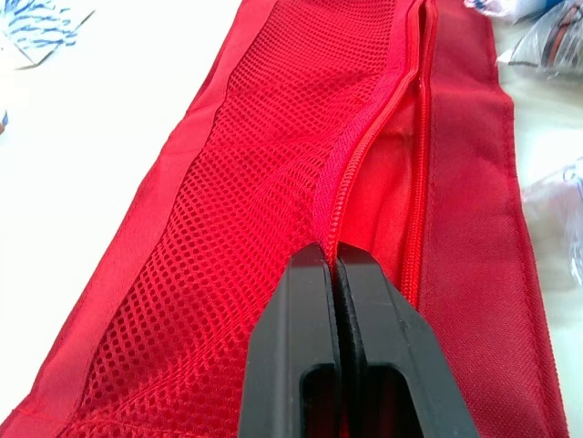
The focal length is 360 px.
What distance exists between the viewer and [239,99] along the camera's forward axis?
172mm

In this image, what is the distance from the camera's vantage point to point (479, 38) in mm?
182

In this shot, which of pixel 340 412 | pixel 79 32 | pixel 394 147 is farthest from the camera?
pixel 79 32

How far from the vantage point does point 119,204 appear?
0.636 ft

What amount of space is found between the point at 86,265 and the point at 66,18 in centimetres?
37.1

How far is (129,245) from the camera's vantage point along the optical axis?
0.146 m

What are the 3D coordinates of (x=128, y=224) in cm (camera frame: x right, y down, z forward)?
(-7.2, 0.2, 15.8)

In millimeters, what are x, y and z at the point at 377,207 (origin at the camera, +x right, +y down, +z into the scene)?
(29, -4, 121)

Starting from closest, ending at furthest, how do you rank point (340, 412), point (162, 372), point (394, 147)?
point (340, 412) < point (162, 372) < point (394, 147)

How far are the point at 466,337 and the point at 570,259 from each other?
0.159 ft

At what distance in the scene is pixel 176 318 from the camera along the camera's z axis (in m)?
0.119

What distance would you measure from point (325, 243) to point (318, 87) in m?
0.100

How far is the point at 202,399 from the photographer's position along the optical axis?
9.7 centimetres

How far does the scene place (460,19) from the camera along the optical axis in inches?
7.25

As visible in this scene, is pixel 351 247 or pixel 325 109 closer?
pixel 351 247

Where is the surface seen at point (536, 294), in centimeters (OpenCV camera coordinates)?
(7.6, 2.3, 10.9)

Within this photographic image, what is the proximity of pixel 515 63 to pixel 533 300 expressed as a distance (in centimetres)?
12.6

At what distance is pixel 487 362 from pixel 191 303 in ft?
0.300

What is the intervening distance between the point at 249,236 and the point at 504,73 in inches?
5.93

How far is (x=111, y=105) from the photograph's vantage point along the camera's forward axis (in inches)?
10.83

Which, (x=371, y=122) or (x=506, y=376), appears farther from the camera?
(x=371, y=122)

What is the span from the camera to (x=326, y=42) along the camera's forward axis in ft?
0.586

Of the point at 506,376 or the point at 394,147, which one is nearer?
the point at 506,376
